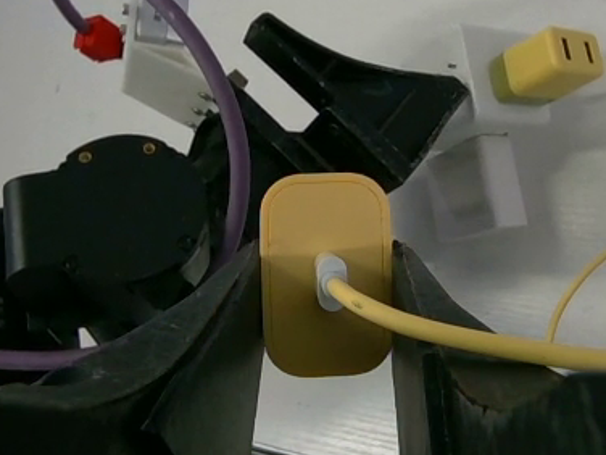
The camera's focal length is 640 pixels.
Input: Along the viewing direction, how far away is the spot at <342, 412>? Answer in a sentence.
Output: The depth of the spot at <342, 412> is 44.5 centimeters.
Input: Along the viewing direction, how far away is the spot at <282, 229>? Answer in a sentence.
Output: The depth of the spot at <282, 229> is 13.5 centimeters.
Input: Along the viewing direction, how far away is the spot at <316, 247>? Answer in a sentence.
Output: The depth of the spot at <316, 247> is 13.5 centimeters.
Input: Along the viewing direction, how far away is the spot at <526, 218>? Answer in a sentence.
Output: The depth of the spot at <526, 218> is 36.8 centimeters.
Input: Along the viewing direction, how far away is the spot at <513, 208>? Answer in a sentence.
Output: The depth of the spot at <513, 208> is 36.4 centimeters.
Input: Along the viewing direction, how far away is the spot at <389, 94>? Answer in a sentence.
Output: The depth of the spot at <389, 94> is 31.1 centimeters.
